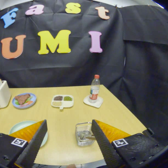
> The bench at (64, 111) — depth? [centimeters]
53
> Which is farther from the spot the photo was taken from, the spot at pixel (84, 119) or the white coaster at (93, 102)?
white coaster at (93, 102)
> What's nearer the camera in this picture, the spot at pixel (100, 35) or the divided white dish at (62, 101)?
divided white dish at (62, 101)
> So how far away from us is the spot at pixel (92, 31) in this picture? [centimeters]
79
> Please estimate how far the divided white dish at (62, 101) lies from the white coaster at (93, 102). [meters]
0.22
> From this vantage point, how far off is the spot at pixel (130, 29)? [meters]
0.68
